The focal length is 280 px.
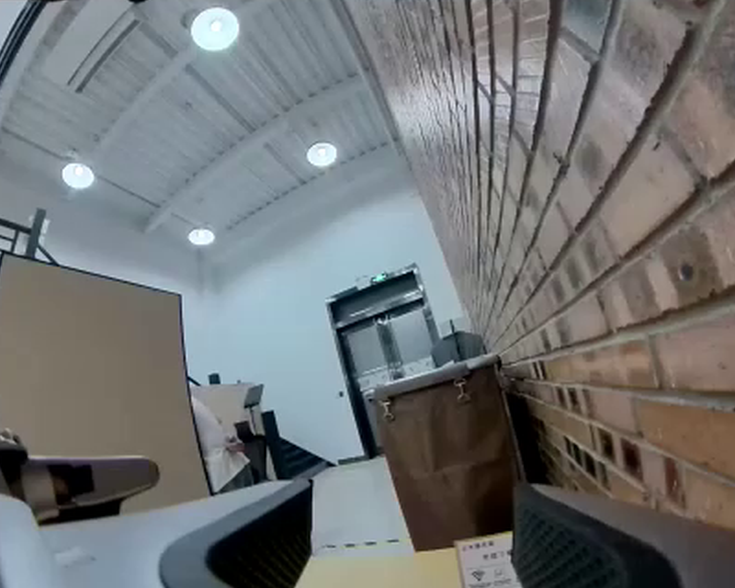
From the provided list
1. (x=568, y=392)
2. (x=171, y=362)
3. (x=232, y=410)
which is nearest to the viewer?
(x=568, y=392)

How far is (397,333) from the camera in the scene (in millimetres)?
4710

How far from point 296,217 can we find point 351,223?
1300 mm

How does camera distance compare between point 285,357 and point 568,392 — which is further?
point 285,357

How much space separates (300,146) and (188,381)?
16.438 feet

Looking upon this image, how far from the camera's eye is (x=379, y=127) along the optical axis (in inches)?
202.61

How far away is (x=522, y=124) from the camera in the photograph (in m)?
0.299

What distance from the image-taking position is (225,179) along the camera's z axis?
5.128m

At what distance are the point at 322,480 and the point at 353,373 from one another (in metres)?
1.876

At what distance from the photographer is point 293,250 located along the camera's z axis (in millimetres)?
5759

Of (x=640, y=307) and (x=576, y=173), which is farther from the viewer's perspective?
(x=576, y=173)

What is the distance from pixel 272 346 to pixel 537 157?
564.0 cm

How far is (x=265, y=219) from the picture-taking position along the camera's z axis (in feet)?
20.442

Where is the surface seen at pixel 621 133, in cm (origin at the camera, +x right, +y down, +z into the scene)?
(17.4, -12.8, 14.3)

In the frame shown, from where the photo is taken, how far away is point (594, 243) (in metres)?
0.229

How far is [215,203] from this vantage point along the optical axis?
18.210ft

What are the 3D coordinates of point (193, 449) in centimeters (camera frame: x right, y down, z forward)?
(-82.9, 66.9, 107.1)
